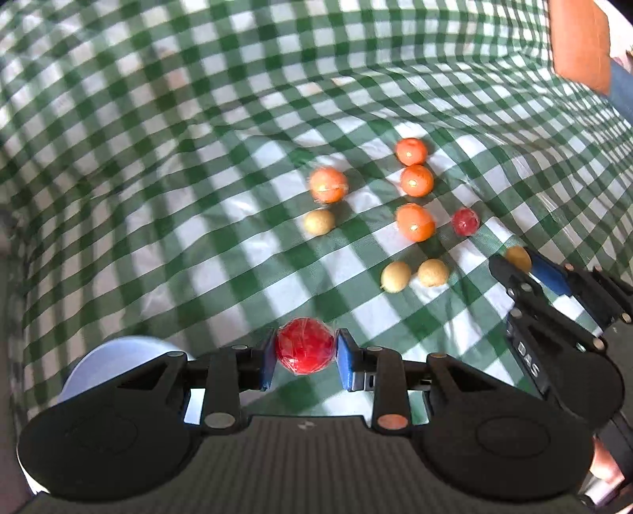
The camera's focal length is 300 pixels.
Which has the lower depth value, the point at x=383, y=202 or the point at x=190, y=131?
Looks like the point at x=383, y=202.
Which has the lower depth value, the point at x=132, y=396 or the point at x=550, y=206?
Looks like the point at x=132, y=396.
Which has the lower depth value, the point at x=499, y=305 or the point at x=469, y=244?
Looks like the point at x=499, y=305.
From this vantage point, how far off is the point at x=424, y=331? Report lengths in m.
0.237 meters.
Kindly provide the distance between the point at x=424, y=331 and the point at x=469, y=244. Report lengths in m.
My estimate is 0.112 meters.
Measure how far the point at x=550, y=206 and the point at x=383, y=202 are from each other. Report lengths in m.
Close to 0.235 meters.
